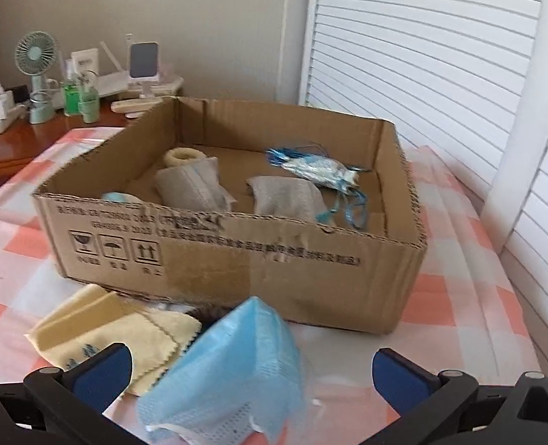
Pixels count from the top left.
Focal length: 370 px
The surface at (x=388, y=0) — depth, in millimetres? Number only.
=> 582
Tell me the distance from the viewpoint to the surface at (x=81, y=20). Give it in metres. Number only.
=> 0.795
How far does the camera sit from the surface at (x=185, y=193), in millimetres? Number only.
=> 309
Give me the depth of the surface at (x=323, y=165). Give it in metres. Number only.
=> 0.365
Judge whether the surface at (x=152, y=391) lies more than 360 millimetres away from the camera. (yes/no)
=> No.
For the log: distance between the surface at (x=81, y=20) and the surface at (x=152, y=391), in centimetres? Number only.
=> 98.1
